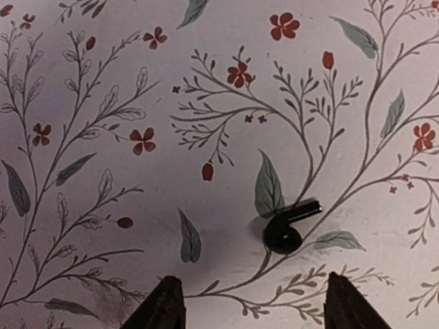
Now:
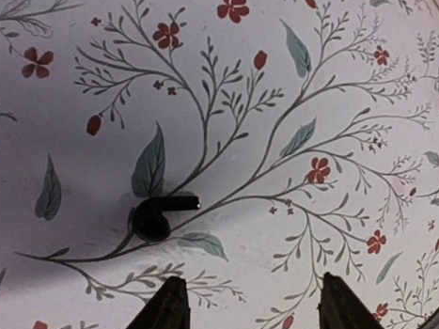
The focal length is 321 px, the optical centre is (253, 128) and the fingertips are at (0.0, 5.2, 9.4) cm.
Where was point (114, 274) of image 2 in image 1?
[264, 292]
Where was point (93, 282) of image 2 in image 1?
[247, 303]
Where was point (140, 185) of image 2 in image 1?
[264, 208]
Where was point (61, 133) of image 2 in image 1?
[183, 188]
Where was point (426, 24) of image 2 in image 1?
out of view
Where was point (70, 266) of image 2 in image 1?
[224, 295]
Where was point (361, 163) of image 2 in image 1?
out of view
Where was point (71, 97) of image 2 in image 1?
[181, 156]
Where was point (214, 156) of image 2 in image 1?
[321, 160]
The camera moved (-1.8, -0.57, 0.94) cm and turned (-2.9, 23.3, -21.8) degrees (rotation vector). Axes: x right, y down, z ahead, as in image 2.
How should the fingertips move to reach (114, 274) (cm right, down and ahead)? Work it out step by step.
Match in image 1: (264, 292)
Lens distortion: too large to triangulate
Depth: about 12.2 cm
Right of the camera: about -6.1 cm
Down from the camera: about 6.4 cm
Offset = (right, down, depth) - fingertips = (-6.1, 6.4, 12.2) - (0.0, 5.2, 9.4) = (-6.1, 1.2, 2.8) cm
Would the fingertips close on that exact spot? no
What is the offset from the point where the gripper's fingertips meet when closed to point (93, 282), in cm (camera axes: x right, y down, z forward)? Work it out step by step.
Match in image 1: (247, 303)
Lens distortion: too large to triangulate
Depth: about 11.7 cm
Right of the camera: about -7.0 cm
Down from the camera: about 6.7 cm
Offset = (right, down, depth) - fingertips = (-7.0, 6.7, 11.7) - (0.0, 5.2, 9.4) = (-7.0, 1.5, 2.3) cm
Would the fingertips close on that exact spot? no
